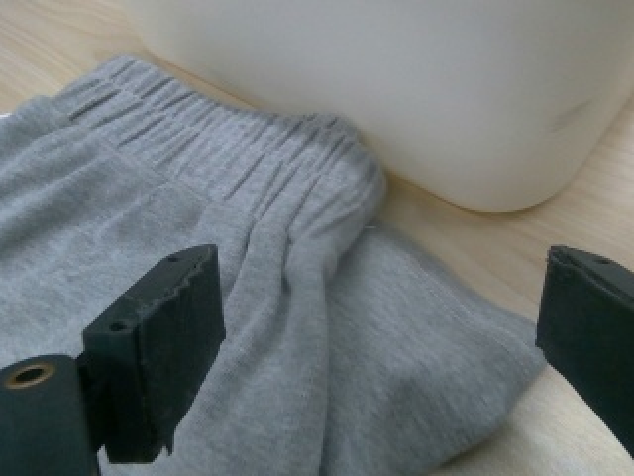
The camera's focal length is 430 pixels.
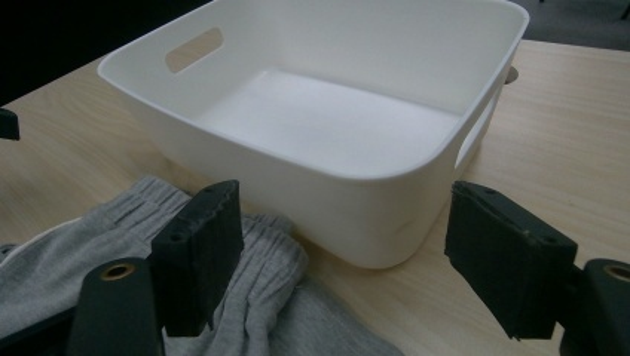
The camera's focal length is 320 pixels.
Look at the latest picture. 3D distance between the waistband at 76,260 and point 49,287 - 0.8 inches
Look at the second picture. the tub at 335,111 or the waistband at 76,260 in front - the waistband
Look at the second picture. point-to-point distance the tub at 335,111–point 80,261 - 9.3 inches
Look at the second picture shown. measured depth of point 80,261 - 7.6 inches
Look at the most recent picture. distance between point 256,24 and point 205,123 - 5.0 inches
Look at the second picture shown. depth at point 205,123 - 13.3 inches
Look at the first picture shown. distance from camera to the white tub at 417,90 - 5.0 inches
